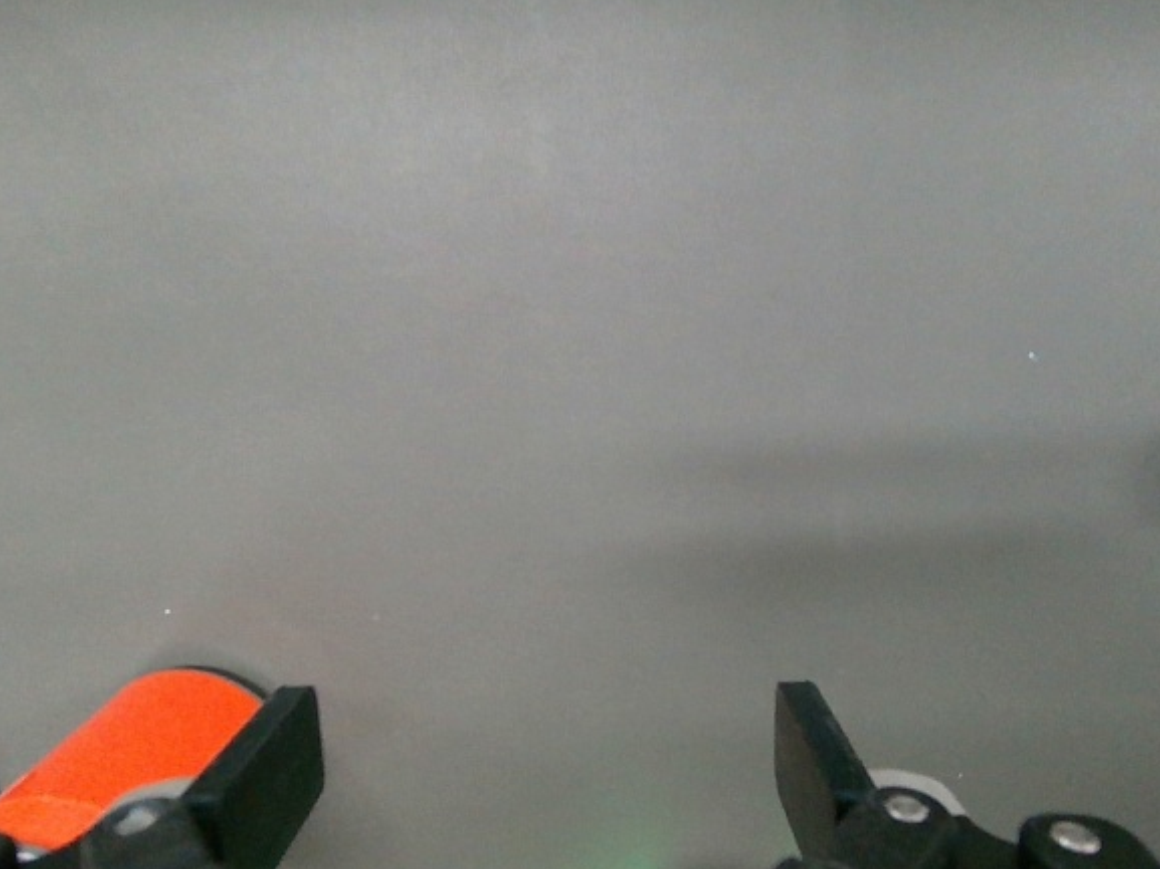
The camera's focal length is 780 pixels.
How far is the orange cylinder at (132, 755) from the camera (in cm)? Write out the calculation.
Actual size ≈ 19.4 cm
Edges: (27, 846), (225, 676)
Size in the image = √((225 - 27)² + (846 - 676)²) = 261 px
Depth = focal length × actual size / size in the image = 780 × 19.4 / 261 = 58.0 cm
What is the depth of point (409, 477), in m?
0.618
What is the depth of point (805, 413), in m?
0.581
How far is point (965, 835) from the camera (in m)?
0.104
